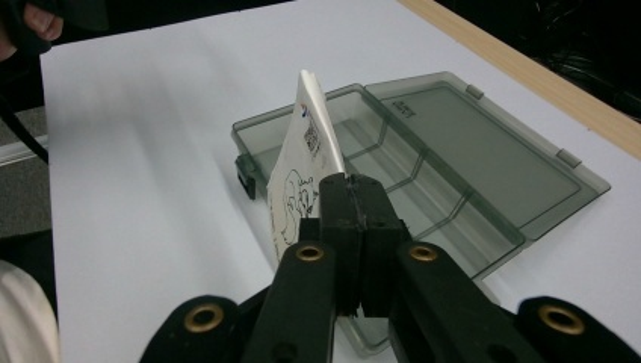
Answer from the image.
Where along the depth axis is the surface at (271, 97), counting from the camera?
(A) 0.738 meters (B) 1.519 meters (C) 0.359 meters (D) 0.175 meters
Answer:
C
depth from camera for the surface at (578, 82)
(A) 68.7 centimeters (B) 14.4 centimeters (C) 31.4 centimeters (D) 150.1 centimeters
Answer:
D
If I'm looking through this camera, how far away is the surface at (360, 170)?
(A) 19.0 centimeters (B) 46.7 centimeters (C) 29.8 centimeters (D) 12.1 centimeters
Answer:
C
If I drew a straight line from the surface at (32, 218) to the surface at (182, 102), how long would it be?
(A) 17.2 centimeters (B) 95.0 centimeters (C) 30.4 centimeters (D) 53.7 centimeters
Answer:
B
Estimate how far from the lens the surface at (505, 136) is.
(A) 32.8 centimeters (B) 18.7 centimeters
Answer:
A
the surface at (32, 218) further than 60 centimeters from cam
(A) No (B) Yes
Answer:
B
